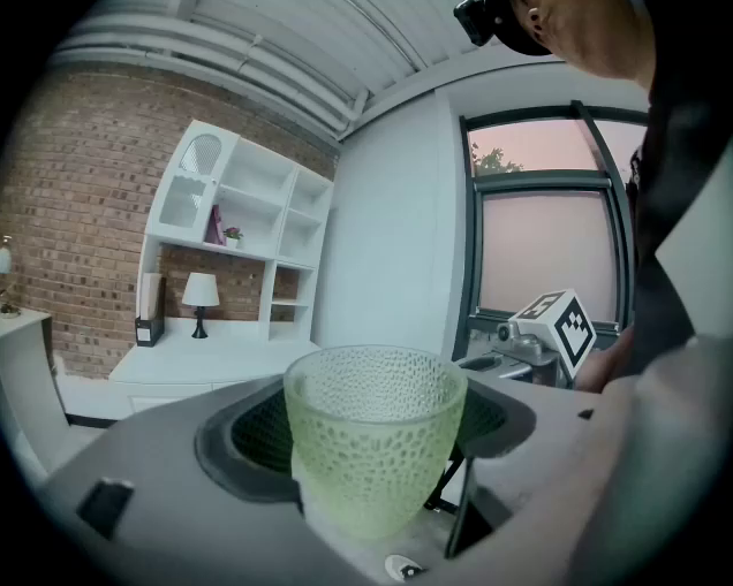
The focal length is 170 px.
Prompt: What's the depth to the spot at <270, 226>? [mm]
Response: Roughly 1074 mm.

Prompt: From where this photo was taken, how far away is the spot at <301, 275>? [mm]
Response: Roughly 1233 mm.

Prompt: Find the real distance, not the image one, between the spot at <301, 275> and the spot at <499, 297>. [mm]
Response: Roughly 1293 mm.

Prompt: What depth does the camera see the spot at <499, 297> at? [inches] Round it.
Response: Roughly 33 in.

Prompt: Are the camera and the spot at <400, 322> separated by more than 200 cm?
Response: No.

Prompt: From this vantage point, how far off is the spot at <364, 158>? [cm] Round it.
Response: Roughly 122 cm.

